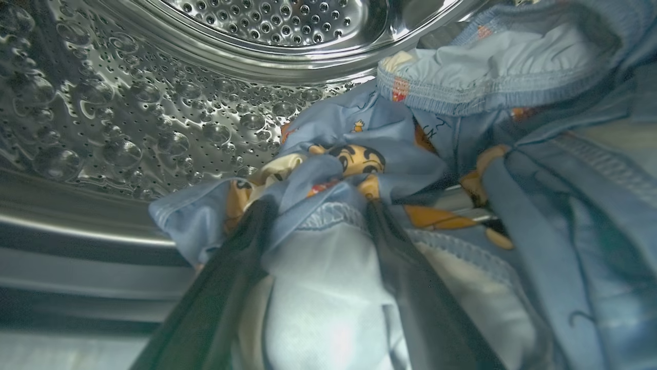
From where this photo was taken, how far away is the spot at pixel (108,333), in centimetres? 9.4 centimetres
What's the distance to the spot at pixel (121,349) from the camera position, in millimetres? 94 millimetres
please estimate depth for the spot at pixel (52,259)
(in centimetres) 9.4 centimetres
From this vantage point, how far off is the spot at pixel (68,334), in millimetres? 88 millimetres
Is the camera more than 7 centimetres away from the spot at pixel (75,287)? yes
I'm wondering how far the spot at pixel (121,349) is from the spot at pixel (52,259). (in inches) 1.8 inches
